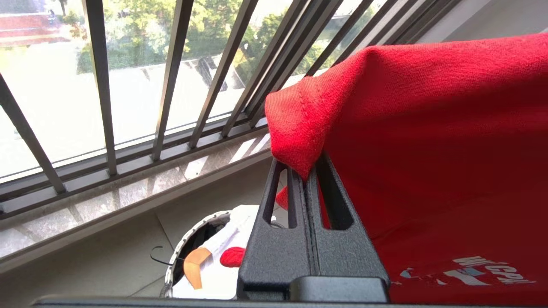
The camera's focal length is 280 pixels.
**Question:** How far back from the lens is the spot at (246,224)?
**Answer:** 0.843 m

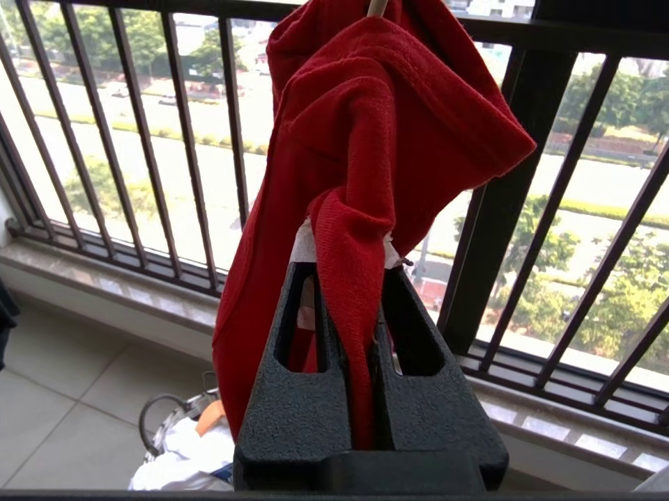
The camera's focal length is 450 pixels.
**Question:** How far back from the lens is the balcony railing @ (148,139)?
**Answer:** 1.192 m

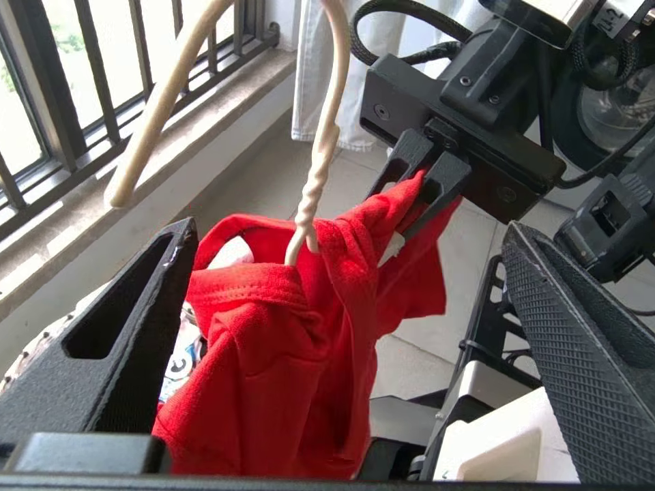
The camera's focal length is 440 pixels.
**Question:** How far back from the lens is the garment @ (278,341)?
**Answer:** 0.167 m

